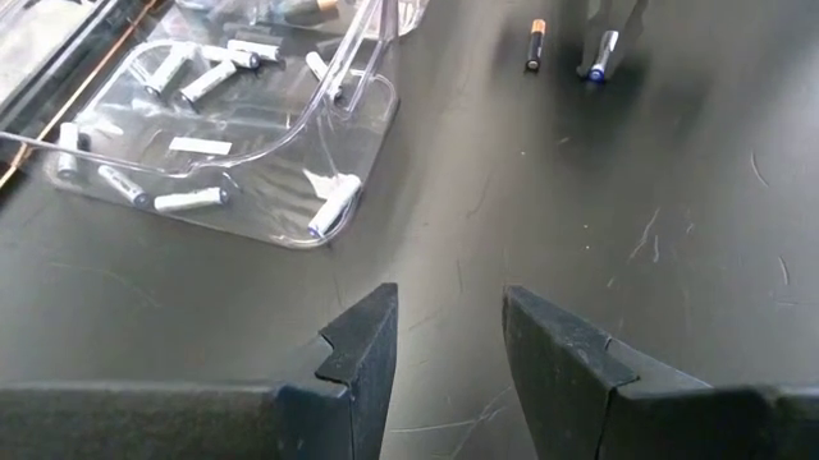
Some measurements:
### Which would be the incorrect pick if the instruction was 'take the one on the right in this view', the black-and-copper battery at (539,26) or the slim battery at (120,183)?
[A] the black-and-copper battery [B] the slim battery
[B]

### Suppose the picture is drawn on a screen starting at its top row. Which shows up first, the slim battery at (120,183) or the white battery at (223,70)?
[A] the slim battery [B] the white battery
[B]

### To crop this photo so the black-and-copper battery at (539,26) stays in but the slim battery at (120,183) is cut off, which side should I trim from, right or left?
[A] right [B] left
[B]

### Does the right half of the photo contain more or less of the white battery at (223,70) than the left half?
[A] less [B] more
[A]

